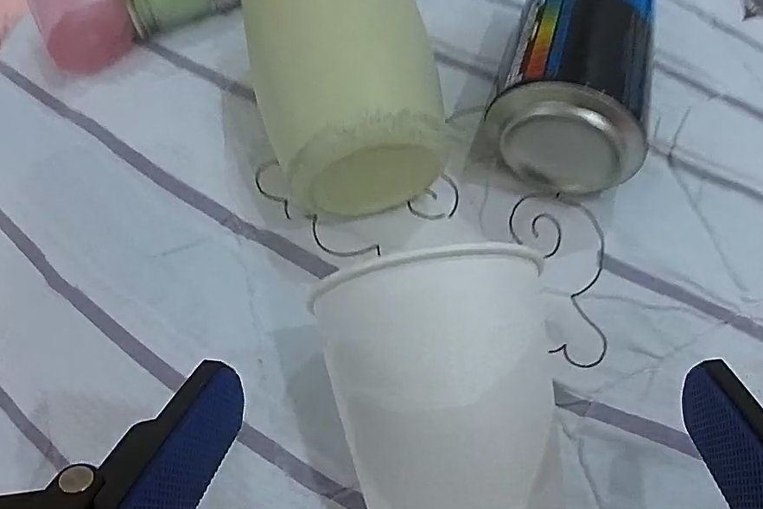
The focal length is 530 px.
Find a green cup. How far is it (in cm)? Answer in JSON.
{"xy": [342, 76], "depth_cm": 17.2}
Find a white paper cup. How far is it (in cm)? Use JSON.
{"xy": [446, 422], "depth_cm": 11.9}
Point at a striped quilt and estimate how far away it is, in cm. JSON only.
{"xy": [126, 266], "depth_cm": 18.8}
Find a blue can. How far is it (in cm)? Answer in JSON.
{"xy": [575, 67], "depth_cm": 18.1}
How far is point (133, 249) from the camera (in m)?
0.193
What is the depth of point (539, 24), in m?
0.200
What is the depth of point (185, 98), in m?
0.235
